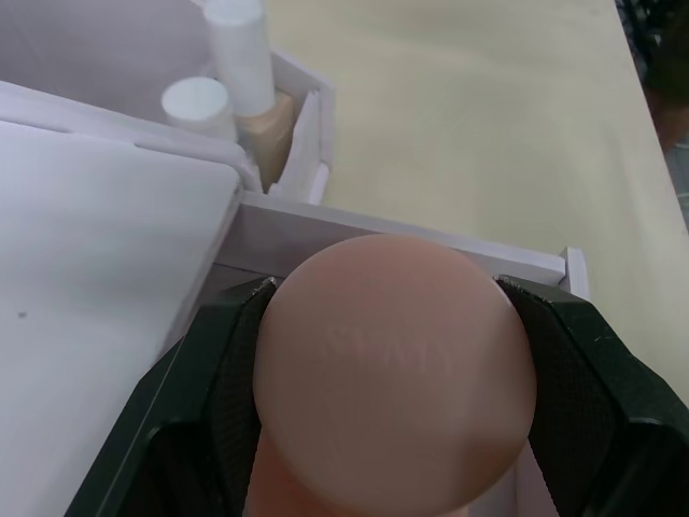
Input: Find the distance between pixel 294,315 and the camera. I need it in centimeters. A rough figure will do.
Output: 8 cm
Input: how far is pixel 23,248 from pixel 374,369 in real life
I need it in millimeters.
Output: 86 mm
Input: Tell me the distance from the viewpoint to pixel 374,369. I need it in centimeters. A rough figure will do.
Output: 8 cm
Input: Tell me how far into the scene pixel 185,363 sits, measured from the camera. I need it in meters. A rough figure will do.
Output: 0.07 m
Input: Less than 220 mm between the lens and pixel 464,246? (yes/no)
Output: Yes
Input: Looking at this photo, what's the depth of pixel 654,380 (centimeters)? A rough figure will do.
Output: 6 cm
